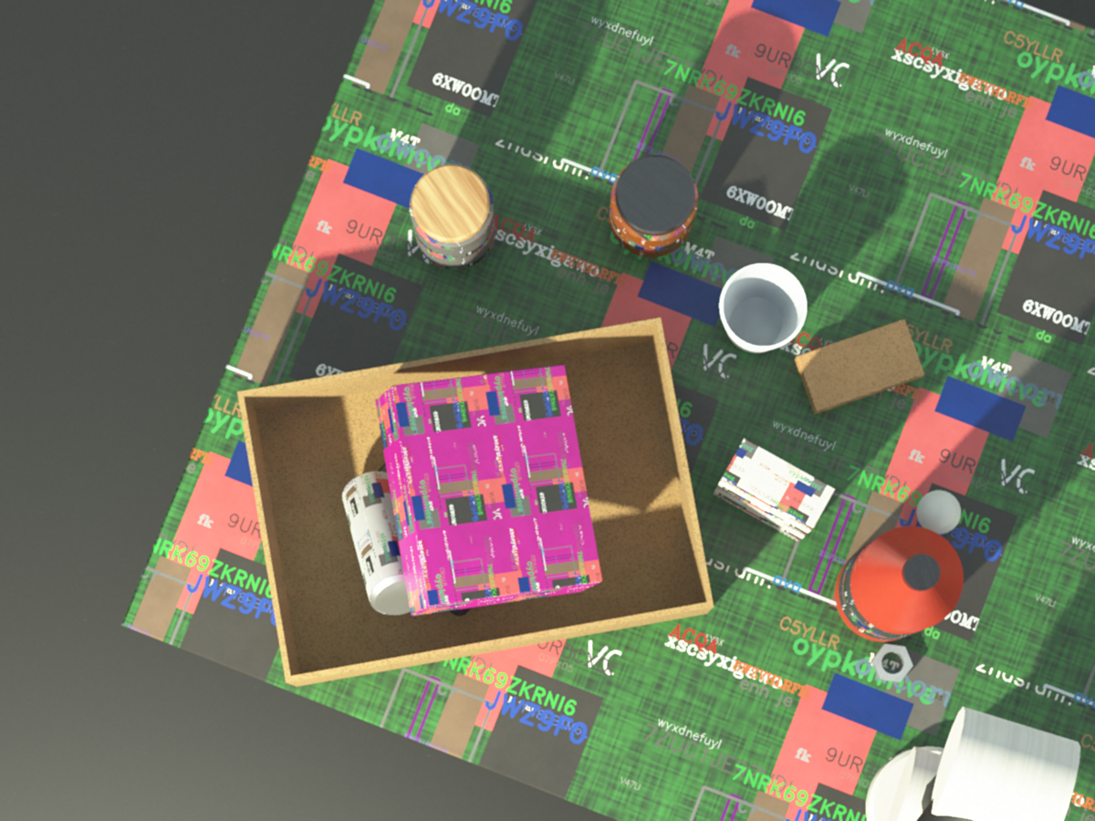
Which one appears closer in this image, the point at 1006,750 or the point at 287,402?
the point at 1006,750

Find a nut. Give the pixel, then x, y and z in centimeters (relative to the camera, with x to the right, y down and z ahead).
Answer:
[902,656], at (32.2, 22.3, 293.3)

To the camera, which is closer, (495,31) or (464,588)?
(464,588)

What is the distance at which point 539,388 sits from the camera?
2833 millimetres

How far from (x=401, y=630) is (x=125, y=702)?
2.607 ft

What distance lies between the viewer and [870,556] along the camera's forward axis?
271.8 cm

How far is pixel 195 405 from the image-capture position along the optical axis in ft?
12.116

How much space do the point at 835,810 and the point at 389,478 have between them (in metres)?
0.511

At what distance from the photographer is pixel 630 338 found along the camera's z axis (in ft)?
9.621

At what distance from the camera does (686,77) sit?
3011mm

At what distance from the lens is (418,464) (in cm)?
278.8

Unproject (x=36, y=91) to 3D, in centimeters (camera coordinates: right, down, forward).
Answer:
(-58.9, -36.8, 373.4)

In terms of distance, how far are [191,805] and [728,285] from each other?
1099 millimetres

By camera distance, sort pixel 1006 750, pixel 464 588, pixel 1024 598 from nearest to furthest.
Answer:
pixel 1006 750 < pixel 464 588 < pixel 1024 598

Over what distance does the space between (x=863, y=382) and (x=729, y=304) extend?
0.468 ft

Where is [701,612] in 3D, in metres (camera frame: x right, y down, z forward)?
(0.138, 0.182, 2.908)

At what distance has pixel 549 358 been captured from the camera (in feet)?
9.731

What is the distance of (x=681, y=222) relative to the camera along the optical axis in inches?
113.17

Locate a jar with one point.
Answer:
[453,216]
